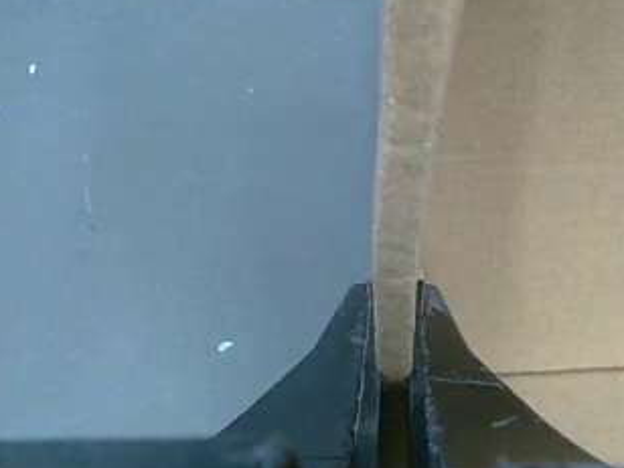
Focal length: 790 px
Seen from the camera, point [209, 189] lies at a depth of 235 mm.
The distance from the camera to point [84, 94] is 247 mm.
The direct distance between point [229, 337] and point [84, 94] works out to 88 mm.
